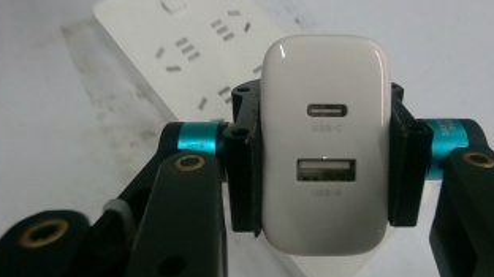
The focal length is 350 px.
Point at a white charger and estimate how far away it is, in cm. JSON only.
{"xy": [325, 76], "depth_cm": 9.5}
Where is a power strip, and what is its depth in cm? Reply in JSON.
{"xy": [192, 34], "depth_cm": 21.0}
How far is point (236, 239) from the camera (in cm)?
19.1
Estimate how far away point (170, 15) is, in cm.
21.3
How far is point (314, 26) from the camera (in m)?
0.267
